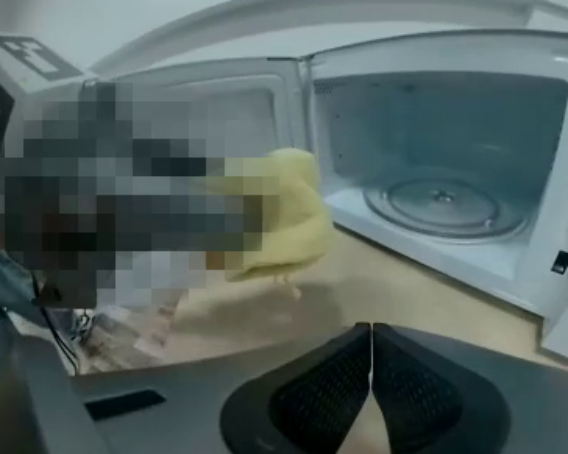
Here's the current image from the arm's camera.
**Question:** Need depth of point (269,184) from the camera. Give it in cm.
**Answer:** It's 13.2 centimeters away.

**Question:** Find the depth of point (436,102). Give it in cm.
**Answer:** It's roughly 35.2 centimeters from the lens.

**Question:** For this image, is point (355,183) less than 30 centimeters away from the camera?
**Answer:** No.

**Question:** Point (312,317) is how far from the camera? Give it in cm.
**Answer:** Looks like 24.8 centimeters.

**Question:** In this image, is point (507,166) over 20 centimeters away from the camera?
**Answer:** Yes.

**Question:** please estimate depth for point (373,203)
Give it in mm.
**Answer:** I'd say 321 millimeters.

